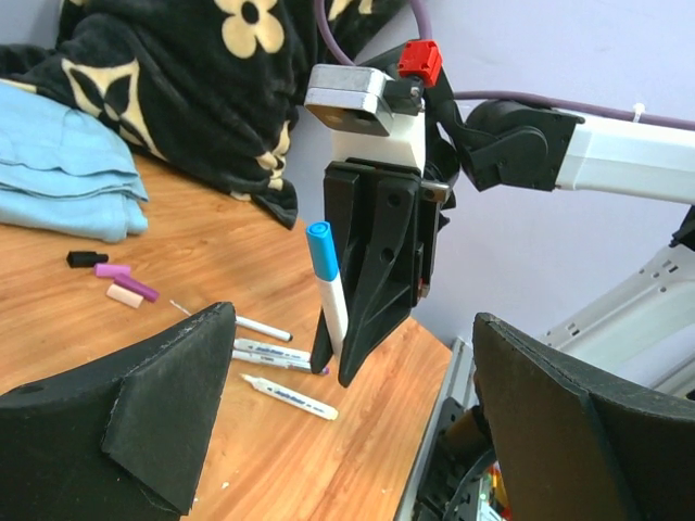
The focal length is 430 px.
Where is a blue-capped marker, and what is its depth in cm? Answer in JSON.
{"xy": [319, 236], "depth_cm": 20.0}
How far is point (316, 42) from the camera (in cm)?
61.1
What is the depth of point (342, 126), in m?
0.248
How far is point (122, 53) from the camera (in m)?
0.534
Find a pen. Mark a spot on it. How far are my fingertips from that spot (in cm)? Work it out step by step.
Where the fingertips would meet: pixel (352, 317), depth ≈ 14.9 cm
Pen: pixel (268, 388), depth ≈ 41.8 cm
Forward = object depth − fingertip depth = 41.8 − 14.9 = 26.9 cm
Right of the fingertips ≈ -8.4 cm
Down from the fingertips ≈ 10.4 cm
Straight-line distance = √(forward² + right² + down²) = √(26.9² + (-8.4)² + 10.4²) = 30.0 cm
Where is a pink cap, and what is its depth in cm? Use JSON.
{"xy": [102, 270], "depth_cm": 40.1}
